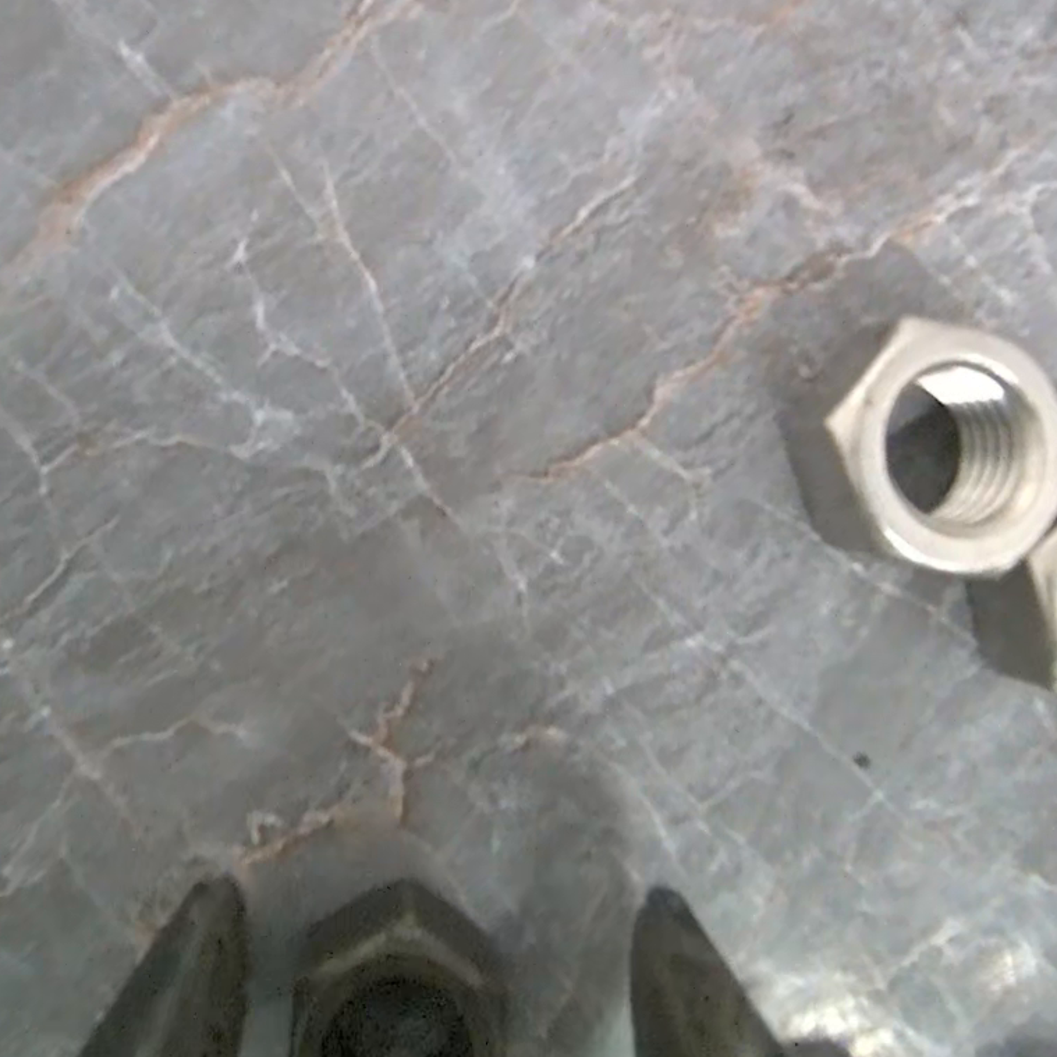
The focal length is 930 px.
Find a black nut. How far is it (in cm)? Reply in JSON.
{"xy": [394, 1007], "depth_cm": 9.3}
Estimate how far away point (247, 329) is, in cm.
9.8
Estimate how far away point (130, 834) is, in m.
0.094
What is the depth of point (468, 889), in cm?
9.6
